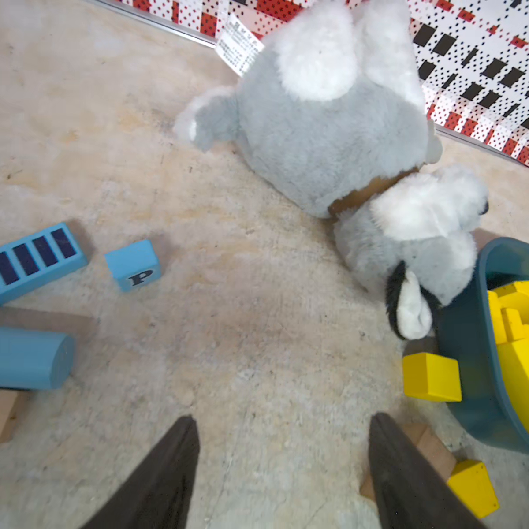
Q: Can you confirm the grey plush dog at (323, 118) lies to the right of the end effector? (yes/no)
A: Yes
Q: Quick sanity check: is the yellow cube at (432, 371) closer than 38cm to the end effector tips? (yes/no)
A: Yes
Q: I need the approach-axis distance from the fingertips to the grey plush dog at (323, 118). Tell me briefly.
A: The grey plush dog at (323, 118): 16.4cm.
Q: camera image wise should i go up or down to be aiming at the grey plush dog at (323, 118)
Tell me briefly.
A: Shift up.
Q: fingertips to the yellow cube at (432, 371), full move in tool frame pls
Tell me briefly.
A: Move the gripper 11.5cm right, 8.5cm down and 10.5cm forward.
